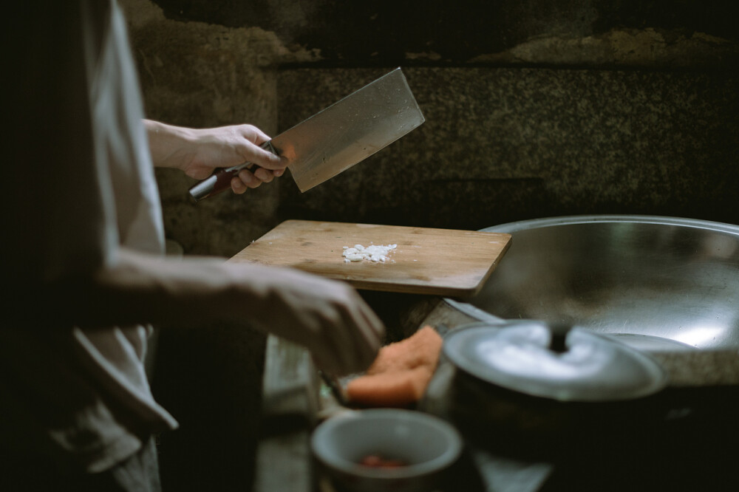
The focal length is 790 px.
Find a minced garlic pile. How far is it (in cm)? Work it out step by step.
Location: (367, 253)
Edge pixels: (344, 254), (397, 247)
Apparent span = √((397 − 344)² + (254 − 247)²) = 53 px
Actual span ≈ 7.9 cm
Distance from the camera = focal length × actual span / apparent span = 790 × 7.9 / 53 = 117.8 cm
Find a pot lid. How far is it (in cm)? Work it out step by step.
Location: (554, 362)
Edge pixels: (443, 344), (665, 380)
Apparent span = √((665 − 443)² + (380 − 344)²) = 225 px
Actual span ≈ 21.1 cm
Distance from the camera = focal length × actual span / apparent span = 790 × 21.1 / 225 = 74.1 cm
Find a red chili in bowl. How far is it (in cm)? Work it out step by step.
Location: (381, 462)
Edge pixels: (359, 462), (407, 464)
Apparent span = √((407 − 359)² + (464 − 462)²) = 48 px
Actual span ≈ 4.1 cm
Distance from the camera = focal length × actual span / apparent span = 790 × 4.1 / 48 = 67.5 cm
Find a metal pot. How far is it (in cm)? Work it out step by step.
Location: (550, 386)
Edge pixels: (454, 377), (667, 406)
Apparent span = √((667 − 454)² + (406 − 377)²) = 215 px
Actual span ≈ 19.7 cm
Distance from the camera = focal length × actual span / apparent span = 790 × 19.7 / 215 = 72.4 cm
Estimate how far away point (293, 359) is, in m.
0.861
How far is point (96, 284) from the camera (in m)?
0.612
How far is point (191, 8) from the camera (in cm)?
142.3
